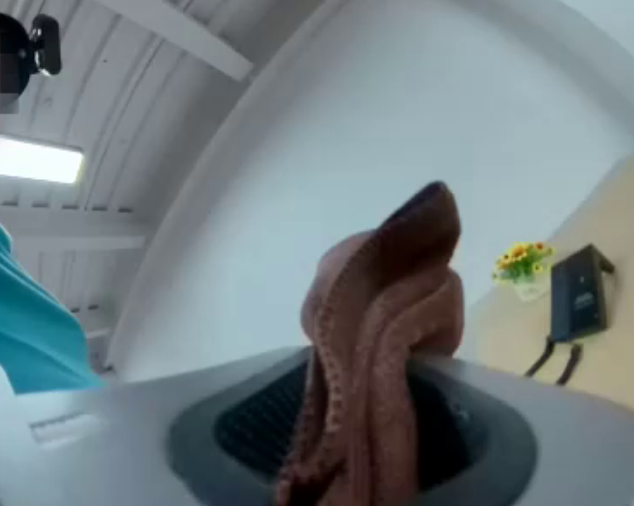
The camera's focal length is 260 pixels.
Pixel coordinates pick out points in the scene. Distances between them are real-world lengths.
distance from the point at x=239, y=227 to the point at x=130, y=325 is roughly 2.11 m
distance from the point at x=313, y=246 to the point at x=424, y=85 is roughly 1.04 m
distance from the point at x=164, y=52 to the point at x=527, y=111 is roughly 2.11 m
